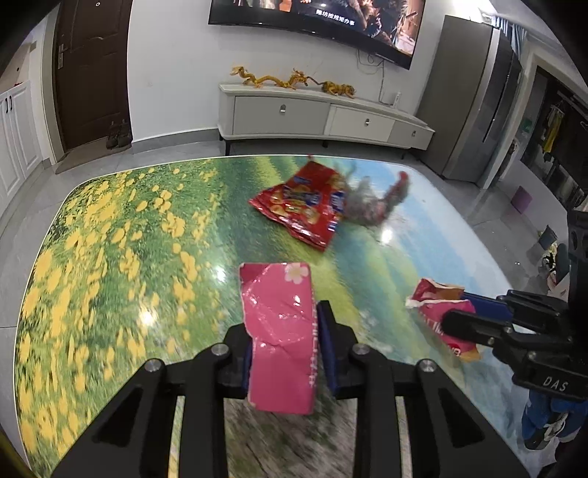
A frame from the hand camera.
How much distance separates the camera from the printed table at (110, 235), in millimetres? 163
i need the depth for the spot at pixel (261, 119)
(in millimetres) 1101
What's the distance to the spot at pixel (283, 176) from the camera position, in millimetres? 260
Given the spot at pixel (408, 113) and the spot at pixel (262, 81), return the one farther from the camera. spot at pixel (408, 113)
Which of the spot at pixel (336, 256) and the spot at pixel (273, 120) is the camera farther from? spot at pixel (273, 120)
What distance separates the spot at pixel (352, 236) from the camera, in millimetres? 209
